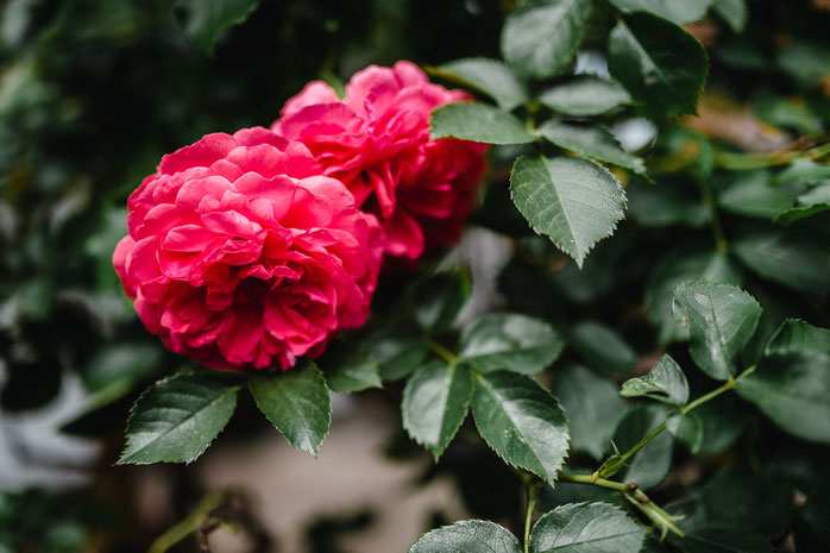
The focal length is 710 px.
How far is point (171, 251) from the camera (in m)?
0.19
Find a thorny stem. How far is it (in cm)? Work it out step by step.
Location: (662, 426)
Edge pixels: (593, 478), (755, 365)
Size in pixels = sqrt((755 - 593)**2 + (478 - 365)**2) = 198 px
Actual size ~ 5.3 cm
Distance from the camera = focal length * actual size / size in pixels = 710 * 5.3 / 198 = 19.0 cm
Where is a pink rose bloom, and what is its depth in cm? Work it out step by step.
Location: (246, 253)
Edge pixels: (130, 230), (375, 277)
Size in pixels = sqrt((375 - 130)**2 + (277 - 230)**2) = 249 px
Actual size ~ 6.9 cm
Distance from the camera = focal length * actual size / size in pixels = 710 * 6.9 / 249 = 19.7 cm
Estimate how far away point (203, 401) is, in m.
0.20
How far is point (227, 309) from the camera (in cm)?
20.1
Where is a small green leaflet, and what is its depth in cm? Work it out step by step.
Location: (178, 418)
Edge pixels: (118, 460), (234, 382)
Size in pixels = sqrt((234 - 118)**2 + (460 - 382)**2) = 140 px
Actual size ~ 4.0 cm
Distance from the camera = focal length * actual size / size in pixels = 710 * 4.0 / 140 = 20.3 cm
